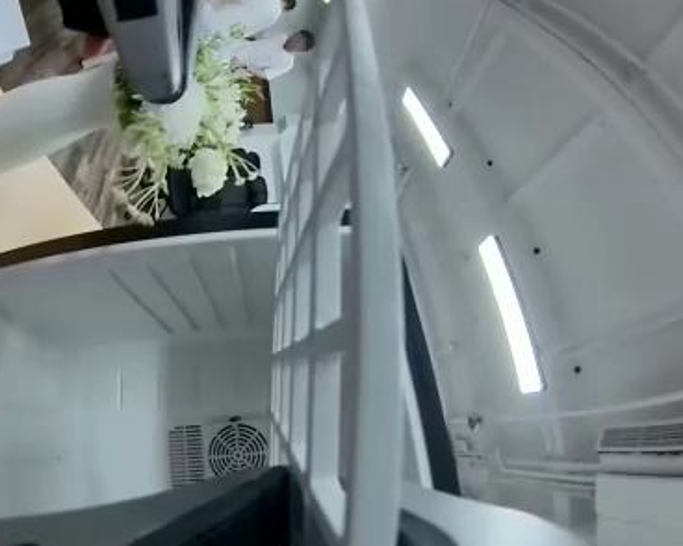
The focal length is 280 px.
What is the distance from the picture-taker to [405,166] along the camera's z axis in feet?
12.335

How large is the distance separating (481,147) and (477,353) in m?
2.180

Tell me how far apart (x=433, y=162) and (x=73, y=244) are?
375.8cm

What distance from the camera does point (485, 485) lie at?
225.2cm

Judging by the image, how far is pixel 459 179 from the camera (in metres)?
3.023

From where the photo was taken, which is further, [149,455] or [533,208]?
[533,208]

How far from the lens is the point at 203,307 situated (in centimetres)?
30.2

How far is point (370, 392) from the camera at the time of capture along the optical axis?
0.152 ft

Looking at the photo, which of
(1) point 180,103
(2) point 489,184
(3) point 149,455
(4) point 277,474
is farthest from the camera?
(2) point 489,184

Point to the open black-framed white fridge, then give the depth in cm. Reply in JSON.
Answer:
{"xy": [77, 387], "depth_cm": 27.0}

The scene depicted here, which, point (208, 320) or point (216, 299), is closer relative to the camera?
point (216, 299)

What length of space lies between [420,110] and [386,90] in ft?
5.428

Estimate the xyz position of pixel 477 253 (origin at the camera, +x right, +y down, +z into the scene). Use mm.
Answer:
(1409, -229, 2842)

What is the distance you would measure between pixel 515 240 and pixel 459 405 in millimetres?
1864

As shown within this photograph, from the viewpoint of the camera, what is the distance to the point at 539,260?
2295 mm

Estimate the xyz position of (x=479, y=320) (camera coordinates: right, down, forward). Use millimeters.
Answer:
(1452, 454, 2798)

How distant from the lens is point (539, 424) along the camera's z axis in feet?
6.320

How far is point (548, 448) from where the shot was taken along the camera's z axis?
5.831ft
